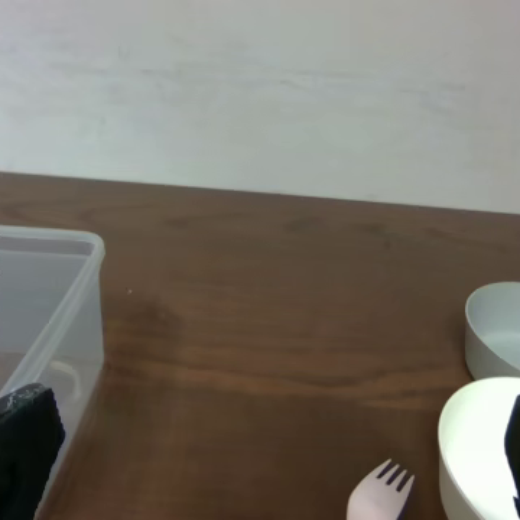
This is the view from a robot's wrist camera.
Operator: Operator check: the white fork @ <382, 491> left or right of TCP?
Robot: Right!
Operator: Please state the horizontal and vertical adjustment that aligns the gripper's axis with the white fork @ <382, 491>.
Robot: Shift 0.058 metres right and 0.153 metres down.
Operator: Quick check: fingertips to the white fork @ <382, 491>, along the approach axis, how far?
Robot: About 0.109 metres along the axis.
